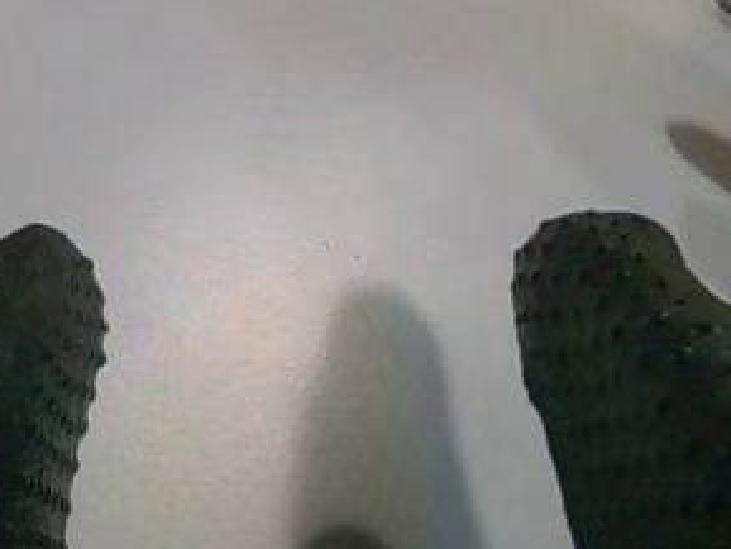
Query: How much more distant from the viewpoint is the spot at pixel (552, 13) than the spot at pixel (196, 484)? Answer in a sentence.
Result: The gap is 90 millimetres.
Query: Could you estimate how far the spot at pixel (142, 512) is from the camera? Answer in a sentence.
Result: It's 99 millimetres away.
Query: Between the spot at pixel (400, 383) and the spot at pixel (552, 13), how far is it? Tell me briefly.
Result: Straight line: 97 millimetres.
